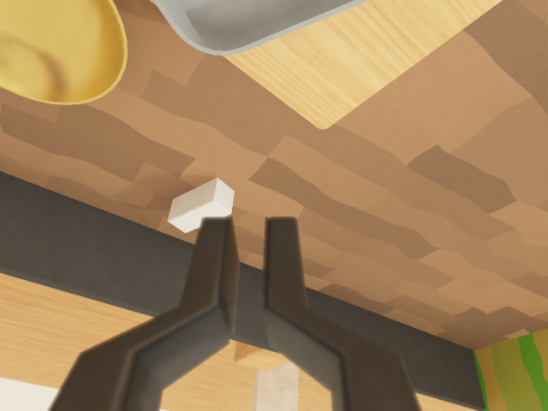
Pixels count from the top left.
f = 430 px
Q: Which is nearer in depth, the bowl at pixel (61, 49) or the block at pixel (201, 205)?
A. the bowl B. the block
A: A
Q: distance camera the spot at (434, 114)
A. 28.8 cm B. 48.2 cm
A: B
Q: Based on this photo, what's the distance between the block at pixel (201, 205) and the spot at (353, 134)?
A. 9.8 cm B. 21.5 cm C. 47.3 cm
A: B
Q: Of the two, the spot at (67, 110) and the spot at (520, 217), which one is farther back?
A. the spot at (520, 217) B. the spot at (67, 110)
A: A
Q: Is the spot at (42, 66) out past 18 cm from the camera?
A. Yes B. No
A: A
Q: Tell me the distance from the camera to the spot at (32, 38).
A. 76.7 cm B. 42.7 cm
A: B
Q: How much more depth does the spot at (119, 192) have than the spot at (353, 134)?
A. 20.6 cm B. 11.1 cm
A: B
